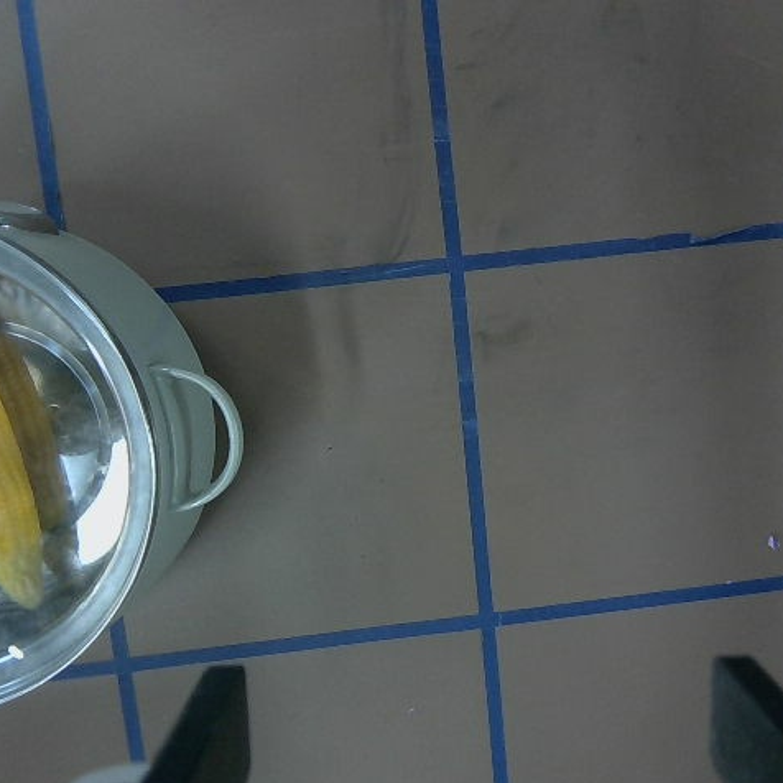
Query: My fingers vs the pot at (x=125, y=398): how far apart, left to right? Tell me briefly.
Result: 0.147 m to the left or so.
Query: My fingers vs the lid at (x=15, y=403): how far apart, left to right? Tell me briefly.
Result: 0.234 m to the left or so.
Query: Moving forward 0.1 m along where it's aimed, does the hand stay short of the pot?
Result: yes
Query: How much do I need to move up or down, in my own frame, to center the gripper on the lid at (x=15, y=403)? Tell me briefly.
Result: 0.029 m up.
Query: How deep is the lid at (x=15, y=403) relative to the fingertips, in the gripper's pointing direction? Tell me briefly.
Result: Approx. 0.263 m.
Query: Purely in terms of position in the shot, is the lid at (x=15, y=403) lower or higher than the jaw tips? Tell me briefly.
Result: The lid at (x=15, y=403) is higher in the shot.
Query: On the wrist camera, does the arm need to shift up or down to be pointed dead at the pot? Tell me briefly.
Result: The gripper should go up.
